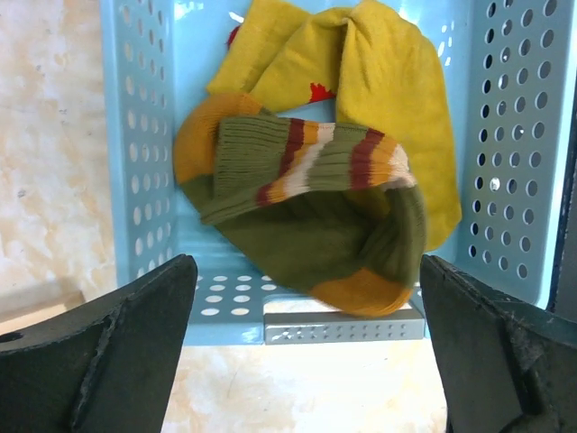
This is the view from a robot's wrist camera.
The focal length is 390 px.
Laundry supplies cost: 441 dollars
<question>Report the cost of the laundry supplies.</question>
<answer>The laundry supplies cost 441 dollars.</answer>
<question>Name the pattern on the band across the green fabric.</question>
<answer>Stripes in dark red, orange and cream</answer>
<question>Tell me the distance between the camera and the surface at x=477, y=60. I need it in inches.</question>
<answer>9.4 inches</answer>
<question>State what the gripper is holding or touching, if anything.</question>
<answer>Nothing that can be seen</answer>
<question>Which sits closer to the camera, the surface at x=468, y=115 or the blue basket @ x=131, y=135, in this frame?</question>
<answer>the blue basket @ x=131, y=135</answer>
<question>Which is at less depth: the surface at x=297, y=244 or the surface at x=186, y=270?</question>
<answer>the surface at x=186, y=270</answer>
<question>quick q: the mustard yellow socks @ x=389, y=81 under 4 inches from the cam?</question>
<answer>no</answer>
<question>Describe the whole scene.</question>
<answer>A light blue plastic basket with perforated sides sits on a pale, marbled surface, seen from above. Inside are yellow socks and dark green socks with orange heels or toes. Two dark gripper fingers reach in from the lower corners of the view.</answer>
